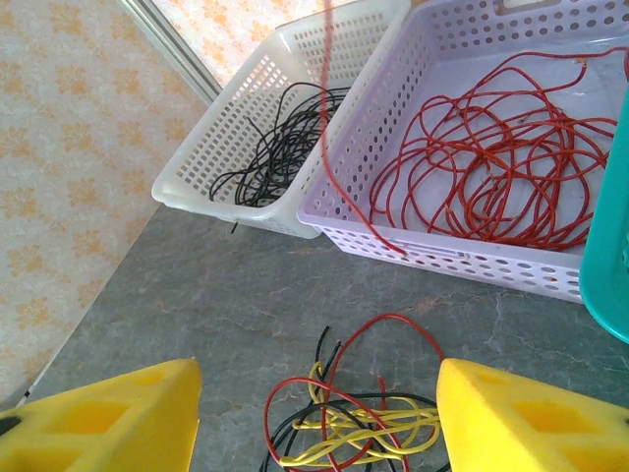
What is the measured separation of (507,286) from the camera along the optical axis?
313 millimetres

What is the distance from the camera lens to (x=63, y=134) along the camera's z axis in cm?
64.9

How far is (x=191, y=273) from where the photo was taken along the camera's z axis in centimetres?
54.4

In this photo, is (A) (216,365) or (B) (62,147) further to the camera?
(B) (62,147)

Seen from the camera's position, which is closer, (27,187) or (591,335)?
(591,335)

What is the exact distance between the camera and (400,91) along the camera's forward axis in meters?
0.47

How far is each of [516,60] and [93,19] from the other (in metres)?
0.68

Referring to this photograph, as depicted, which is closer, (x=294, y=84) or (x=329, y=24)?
(x=329, y=24)

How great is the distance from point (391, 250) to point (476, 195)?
3.95 inches

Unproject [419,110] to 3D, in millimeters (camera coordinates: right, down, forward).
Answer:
(117, -142, 446)

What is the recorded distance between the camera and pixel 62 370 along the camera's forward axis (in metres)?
0.57

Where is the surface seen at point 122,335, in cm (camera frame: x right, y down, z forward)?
(-27.9, 14.6, 54.3)

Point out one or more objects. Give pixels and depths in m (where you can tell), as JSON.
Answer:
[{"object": "tangled cables", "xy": [345, 425]}, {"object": "teal basket", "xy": [611, 256], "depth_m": 0.196}]

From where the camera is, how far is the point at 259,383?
1.261 feet

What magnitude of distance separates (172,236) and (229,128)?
199 millimetres

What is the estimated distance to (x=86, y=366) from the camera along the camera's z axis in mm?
544

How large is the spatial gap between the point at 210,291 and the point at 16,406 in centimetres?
45.0

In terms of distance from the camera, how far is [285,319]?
0.41m
